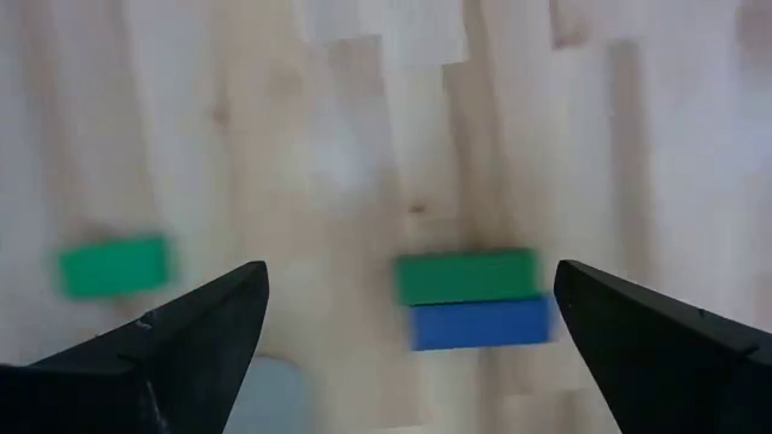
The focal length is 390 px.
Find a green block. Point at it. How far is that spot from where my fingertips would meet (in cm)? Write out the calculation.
Where the fingertips would meet: pixel (421, 281), depth ≈ 10.9 cm
Green block: pixel (471, 276), depth ≈ 19.8 cm
Forward = object depth − fingertip depth = 19.8 − 10.9 = 8.9 cm
Right of the fingertips ≈ 3.3 cm
Down from the fingertips ≈ 1.3 cm
Distance = √(forward² + right² + down²) = √(8.9² + 3.3² + 1.3²) = 9.6 cm
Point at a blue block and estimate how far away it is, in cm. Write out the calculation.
Position in the image: (497, 323)
Opposite edges: (411, 329), (548, 320)
Apparent size = √((548 − 411)² + (329 − 320)²) = 137 px
Physical size ≈ 6.9 cm
Depth = focal length × physical size / apparent size = 390 × 6.9 / 137 = 19.6 cm
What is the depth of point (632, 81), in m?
0.198
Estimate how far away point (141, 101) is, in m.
0.214
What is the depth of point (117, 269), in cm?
21.1
